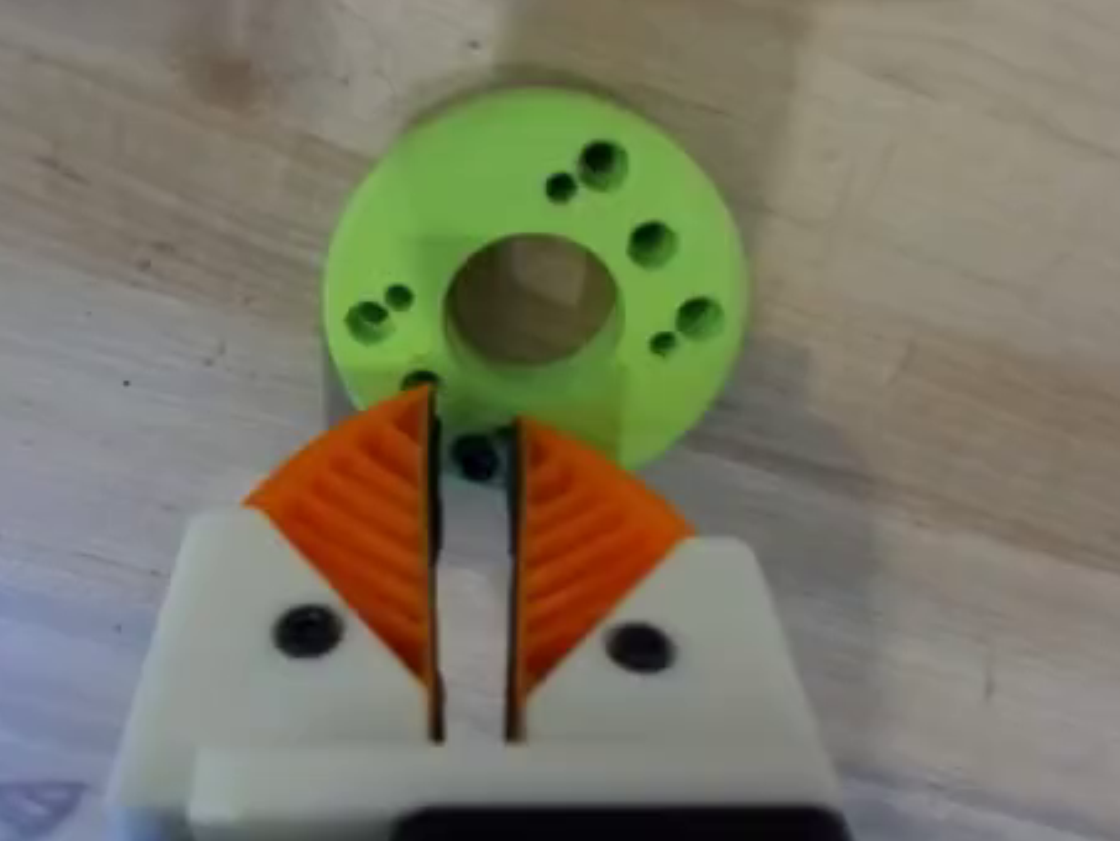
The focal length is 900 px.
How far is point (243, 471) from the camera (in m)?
0.232
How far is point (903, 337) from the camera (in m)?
0.211
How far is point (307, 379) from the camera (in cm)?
22.0
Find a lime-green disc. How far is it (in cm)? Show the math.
Location: (532, 162)
Edges: (332, 241), (748, 299)
Size in pixels = √((748 - 332)² + (299 - 241)²) = 420 px
Physical size ≈ 8.7 cm
Depth = focal length · physical size / size in pixels = 900 · 8.7 / 420 = 18.6 cm
